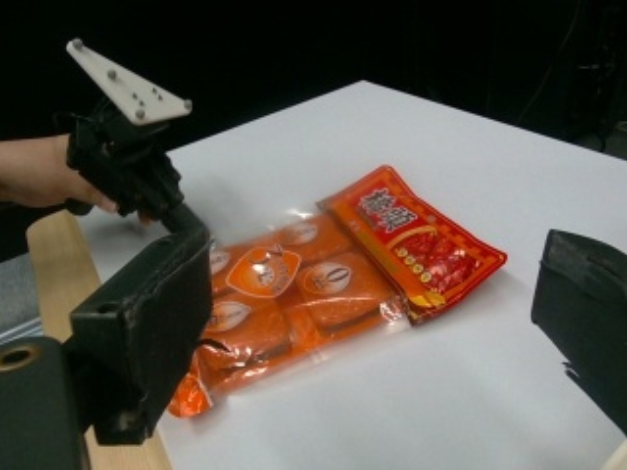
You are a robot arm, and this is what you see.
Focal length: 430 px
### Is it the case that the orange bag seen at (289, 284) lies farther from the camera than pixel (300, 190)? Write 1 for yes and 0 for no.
0

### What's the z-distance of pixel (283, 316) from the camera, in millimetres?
323 mm

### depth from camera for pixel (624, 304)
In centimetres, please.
6.8 cm

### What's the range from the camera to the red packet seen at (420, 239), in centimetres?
34.3 cm

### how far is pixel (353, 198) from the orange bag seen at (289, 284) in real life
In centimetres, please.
11.5 cm

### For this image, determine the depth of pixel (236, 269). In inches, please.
14.5 in

